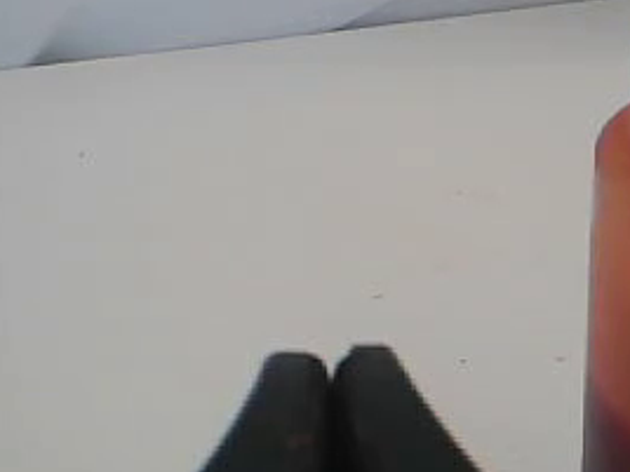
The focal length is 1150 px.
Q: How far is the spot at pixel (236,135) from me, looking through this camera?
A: 0.547m
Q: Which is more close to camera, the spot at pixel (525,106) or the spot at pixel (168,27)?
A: the spot at pixel (525,106)
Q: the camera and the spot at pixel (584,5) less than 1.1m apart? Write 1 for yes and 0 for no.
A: 1
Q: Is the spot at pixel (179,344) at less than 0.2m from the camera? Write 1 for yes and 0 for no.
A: 0
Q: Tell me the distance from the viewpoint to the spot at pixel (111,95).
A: 0.595m
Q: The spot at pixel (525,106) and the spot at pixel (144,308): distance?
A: 0.214m
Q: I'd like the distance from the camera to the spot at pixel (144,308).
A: 0.443m
